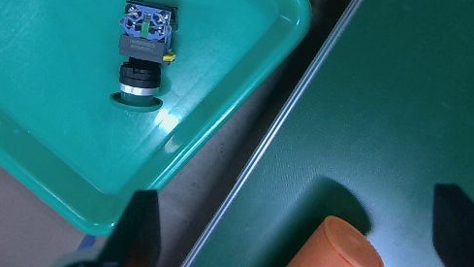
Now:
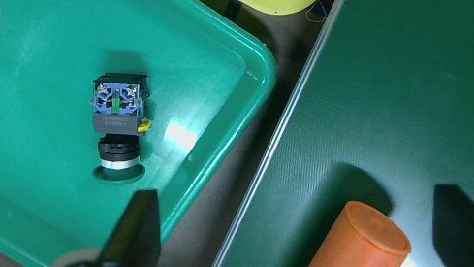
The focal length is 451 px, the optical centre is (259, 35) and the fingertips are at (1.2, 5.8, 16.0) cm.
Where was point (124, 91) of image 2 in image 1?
[155, 17]
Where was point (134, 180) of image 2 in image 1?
[151, 109]
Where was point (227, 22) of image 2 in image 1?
out of view
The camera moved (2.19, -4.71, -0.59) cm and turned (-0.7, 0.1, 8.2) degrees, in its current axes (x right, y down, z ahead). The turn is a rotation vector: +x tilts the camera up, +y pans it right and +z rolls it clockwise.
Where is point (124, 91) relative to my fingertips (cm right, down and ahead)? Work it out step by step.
Same point in image 1: (155, 17)
Lens distortion: small
Corrected for the turn = (155, 17) rotated by (0.7, -0.1, -8.2) degrees = (152, 27)
Parallax in y = 27 − 91 = -64 px
Pixels from centre = 27 − 35 = -8 px
Depth = (focal length × move down − pixels from centre × move ahead) / parallax = (451 × (-4.71) − (-8) × (-0.59)) / (-64) = (-2124.21 − 4.72) / (-64) = -2128.93 / (-64) = 33.3 cm
Right of the camera = (x − centre x) × depth / focal length = (124 − 259) × 33.3 / 451 = -10.0 cm
Down from the camera = (y − centre y) × depth / focal length = (91 − 35) × 33.3 / 451 = 4.1 cm
Offset = (right, down, depth) − fingertips = (-10.0, 4.1, 33.3) − (1.2, 5.8, 16.0) = (-11.2, -1.7, 17.3) cm
If I closed now, would that point be between the fingertips? no
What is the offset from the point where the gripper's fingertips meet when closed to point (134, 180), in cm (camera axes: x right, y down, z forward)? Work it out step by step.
Same point in image 1: (151, 109)
Lens distortion: small
Corrected for the turn = (151, 109) rotated by (0.7, -0.1, -8.2) degrees = (162, 118)
Parallax in y = 118 − 180 = -62 px
Pixels from centre = 118 − 35 = 83 px
Depth = (focal length × move down − pixels from centre × move ahead) / parallax = (451 × (-4.71) − 83 × (-0.59)) / (-62) = (-2124.21 − (-48.97)) / (-62) = -2075.24 / (-62) = 33.5 cm
Right of the camera = (x − centre x) × depth / focal length = (134 − 259) × 33.5 / 451 = -9.3 cm
Down from the camera = (y − centre y) × depth / focal length = (180 − 35) × 33.5 / 451 = 10.8 cm
Offset = (right, down, depth) − fingertips = (-9.3, 10.8, 33.5) − (1.2, 5.8, 16.0) = (-10.5, 5.0, 17.5) cm
If I closed now, would that point be between the fingertips? no
